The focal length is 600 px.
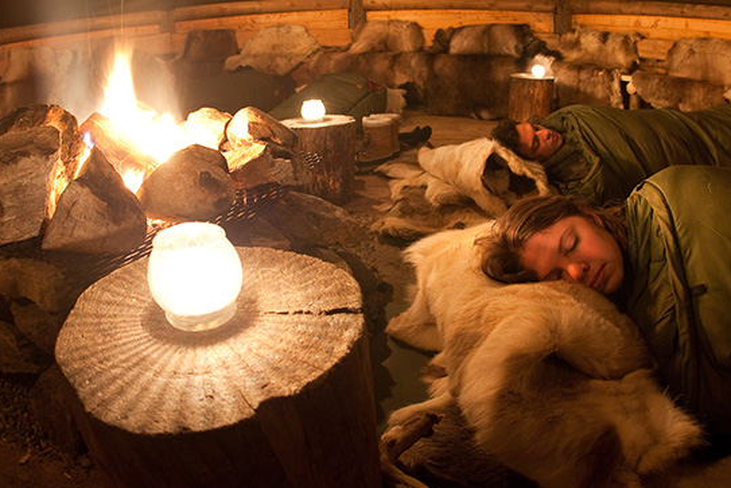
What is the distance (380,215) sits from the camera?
150 inches

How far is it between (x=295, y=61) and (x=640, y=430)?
589 centimetres

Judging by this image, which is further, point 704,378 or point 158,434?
point 704,378

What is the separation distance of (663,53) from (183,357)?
16.8 ft

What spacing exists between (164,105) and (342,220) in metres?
4.04

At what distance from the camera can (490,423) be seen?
5.11ft

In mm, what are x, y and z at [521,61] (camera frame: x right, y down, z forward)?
(1560, -1822, 5754)

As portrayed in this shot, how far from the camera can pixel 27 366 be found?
2.43m

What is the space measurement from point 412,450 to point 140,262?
101 centimetres

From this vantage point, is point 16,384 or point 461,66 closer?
point 16,384

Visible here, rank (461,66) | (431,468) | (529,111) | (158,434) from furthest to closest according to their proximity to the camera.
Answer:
1. (461,66)
2. (529,111)
3. (431,468)
4. (158,434)

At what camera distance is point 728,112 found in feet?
11.4

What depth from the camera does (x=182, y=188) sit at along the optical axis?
8.47 feet

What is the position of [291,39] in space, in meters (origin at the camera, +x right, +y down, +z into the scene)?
(-0.84, -2.34, 6.69)

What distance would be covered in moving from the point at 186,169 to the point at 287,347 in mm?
1452

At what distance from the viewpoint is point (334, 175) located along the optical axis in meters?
3.87

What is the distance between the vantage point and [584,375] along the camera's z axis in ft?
5.59

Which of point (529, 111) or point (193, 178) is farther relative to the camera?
point (529, 111)

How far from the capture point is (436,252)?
2528 millimetres

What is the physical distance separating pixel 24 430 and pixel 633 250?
2244 millimetres

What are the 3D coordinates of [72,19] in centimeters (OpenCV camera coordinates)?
(-332, -255, 672)

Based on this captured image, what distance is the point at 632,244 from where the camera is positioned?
2.03m

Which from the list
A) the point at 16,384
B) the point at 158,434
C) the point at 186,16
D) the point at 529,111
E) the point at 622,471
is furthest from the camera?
the point at 186,16
